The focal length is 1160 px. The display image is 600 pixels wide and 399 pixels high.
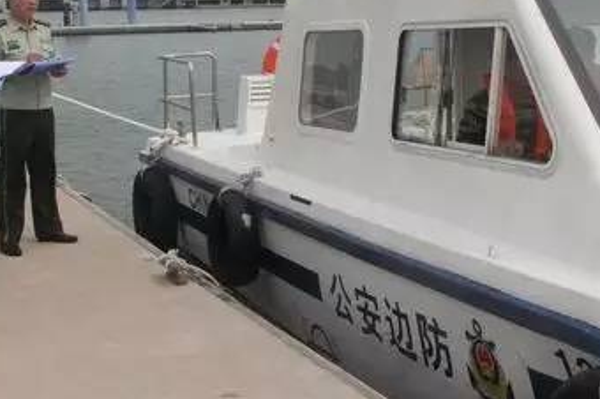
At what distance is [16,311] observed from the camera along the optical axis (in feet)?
18.0

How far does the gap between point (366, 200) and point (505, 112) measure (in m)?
1.08

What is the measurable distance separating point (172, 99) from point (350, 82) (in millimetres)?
3005

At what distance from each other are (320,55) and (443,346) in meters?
1.90

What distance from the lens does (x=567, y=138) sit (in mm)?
4070

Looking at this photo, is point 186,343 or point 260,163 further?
point 260,163

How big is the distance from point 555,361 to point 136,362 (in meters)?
1.66

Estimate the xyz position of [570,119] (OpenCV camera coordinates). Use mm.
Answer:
(963, -285, 4068)

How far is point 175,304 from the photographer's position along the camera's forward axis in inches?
217

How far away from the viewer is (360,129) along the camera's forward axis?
213 inches

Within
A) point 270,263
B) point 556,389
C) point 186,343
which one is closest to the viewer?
point 556,389

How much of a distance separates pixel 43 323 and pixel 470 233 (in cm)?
198

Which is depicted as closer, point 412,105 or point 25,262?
point 412,105

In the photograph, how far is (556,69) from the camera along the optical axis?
4.17 m

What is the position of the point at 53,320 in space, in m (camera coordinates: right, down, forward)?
(-1.10, 0.54, 5.29)

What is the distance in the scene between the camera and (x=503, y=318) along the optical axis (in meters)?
4.10

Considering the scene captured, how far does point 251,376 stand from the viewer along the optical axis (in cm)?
441

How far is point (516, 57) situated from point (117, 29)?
141ft

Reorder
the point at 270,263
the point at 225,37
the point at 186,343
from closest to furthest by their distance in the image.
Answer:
1. the point at 186,343
2. the point at 270,263
3. the point at 225,37

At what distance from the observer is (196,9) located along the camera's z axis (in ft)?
256

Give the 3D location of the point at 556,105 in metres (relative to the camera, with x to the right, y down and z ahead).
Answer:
(0.92, -0.34, 4.12)

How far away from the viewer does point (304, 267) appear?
18.8ft

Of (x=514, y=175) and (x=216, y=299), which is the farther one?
(x=216, y=299)
